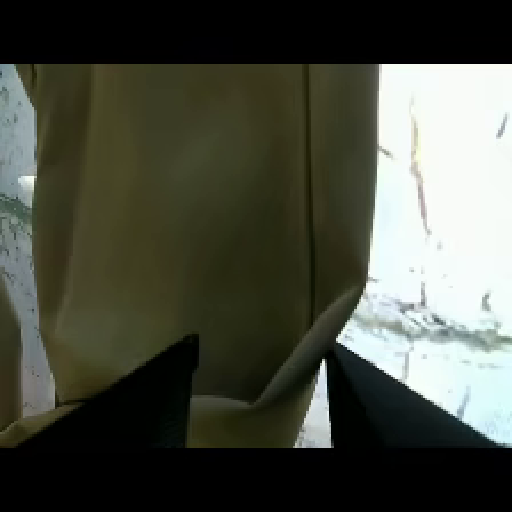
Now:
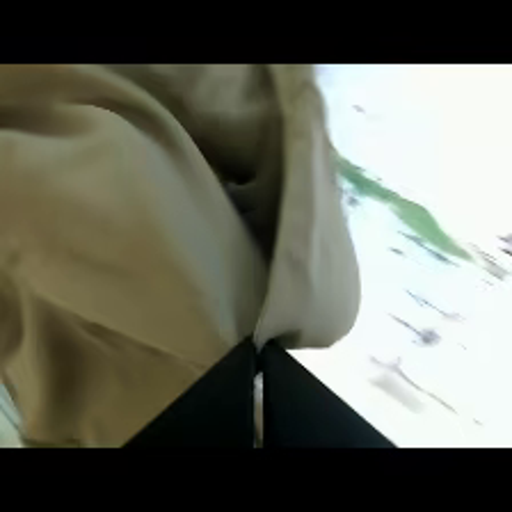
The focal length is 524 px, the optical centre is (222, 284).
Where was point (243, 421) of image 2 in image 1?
on the gripper
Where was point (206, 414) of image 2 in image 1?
on the gripper
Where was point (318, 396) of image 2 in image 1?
on the gripper
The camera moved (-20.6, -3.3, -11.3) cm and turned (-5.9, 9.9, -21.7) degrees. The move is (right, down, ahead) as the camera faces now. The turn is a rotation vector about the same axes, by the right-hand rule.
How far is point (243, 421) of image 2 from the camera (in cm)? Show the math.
Match in image 1: it moves with the camera, so can't triangulate
Depth: about 11.4 cm
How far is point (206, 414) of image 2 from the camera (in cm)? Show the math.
Match in image 1: it moves with the camera, so can't triangulate
Depth: about 11.5 cm
